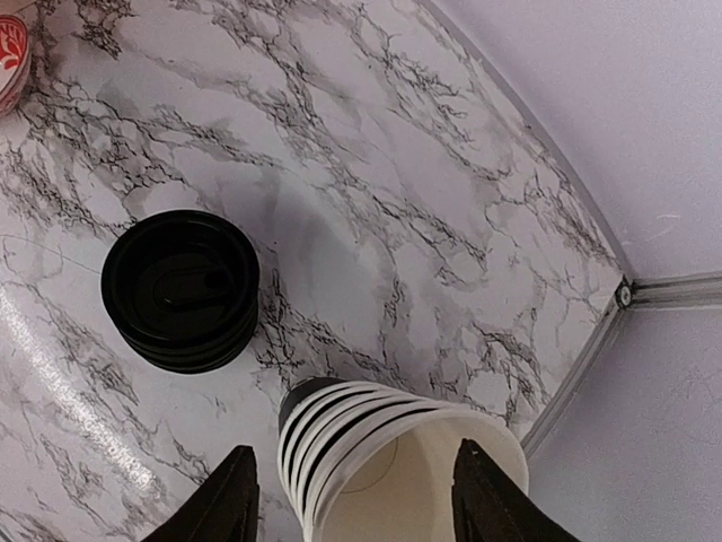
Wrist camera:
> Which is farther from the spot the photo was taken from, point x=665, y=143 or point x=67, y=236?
Between point x=665, y=143 and point x=67, y=236, the object deeper in the scene is point x=665, y=143.
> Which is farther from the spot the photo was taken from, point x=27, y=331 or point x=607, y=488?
Between point x=27, y=331 and point x=607, y=488, the object deeper in the scene is point x=607, y=488.
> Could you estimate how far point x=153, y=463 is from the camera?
The range from the camera to point x=153, y=463 is 258 mm.
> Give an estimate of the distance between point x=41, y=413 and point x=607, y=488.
Point x=607, y=488 lies at a distance from point x=41, y=413 of about 530 mm.
